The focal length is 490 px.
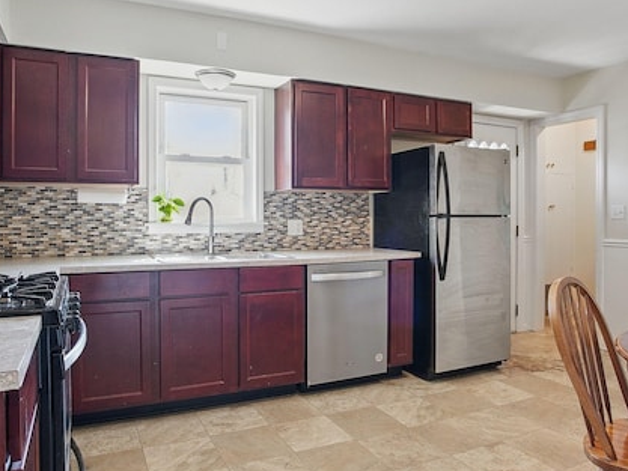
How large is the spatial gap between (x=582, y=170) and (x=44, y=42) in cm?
611

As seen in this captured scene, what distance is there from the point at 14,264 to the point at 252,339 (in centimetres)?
137

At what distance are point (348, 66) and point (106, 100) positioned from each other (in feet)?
5.65

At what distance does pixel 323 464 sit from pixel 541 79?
390 centimetres

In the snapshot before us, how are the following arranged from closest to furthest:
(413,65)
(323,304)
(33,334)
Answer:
(33,334)
(323,304)
(413,65)

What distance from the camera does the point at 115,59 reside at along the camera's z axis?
276 centimetres

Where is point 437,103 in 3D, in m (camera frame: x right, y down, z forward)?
(0.98, -1.05, 3.89)

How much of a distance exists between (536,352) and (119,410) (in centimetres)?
326

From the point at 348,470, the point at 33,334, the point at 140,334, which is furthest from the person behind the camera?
the point at 140,334

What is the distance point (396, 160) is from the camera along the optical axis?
3.79m

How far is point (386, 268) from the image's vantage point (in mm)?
3382

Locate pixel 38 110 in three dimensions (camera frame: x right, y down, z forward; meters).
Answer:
(-1.51, -0.68, 2.61)

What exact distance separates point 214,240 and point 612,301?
3.34 meters

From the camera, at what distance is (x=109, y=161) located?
2762 mm

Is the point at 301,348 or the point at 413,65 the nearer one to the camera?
the point at 301,348

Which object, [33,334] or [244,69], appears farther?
[244,69]

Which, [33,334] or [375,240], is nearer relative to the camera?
[33,334]

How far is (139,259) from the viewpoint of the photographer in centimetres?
288

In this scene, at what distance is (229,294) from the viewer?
9.51 feet

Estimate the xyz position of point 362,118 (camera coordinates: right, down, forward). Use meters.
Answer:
(0.35, -0.86, 3.57)

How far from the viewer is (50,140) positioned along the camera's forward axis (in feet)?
8.64

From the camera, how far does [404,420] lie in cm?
280

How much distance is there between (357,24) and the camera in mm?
3271
